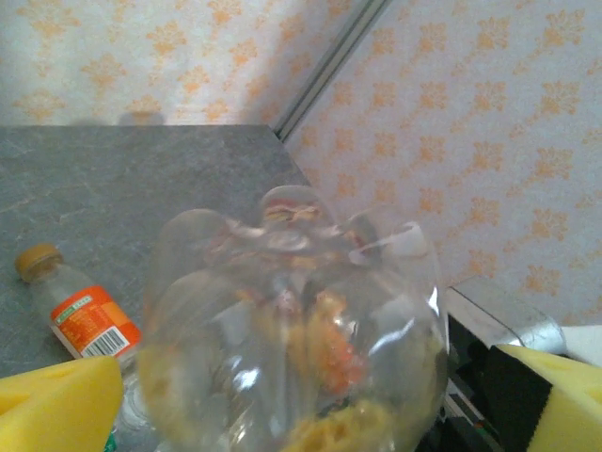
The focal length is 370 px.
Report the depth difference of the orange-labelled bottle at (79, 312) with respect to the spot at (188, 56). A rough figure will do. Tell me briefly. About -21 centimeters.
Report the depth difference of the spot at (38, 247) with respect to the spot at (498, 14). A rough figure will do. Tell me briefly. About -18 centimeters.
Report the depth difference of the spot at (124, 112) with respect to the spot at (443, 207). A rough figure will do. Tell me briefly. About -10 centimeters.
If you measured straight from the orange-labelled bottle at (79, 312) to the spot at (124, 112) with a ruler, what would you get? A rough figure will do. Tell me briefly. Close to 35 centimeters.
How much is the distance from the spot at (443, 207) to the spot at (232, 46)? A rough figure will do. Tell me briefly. About 46 centimeters apart.
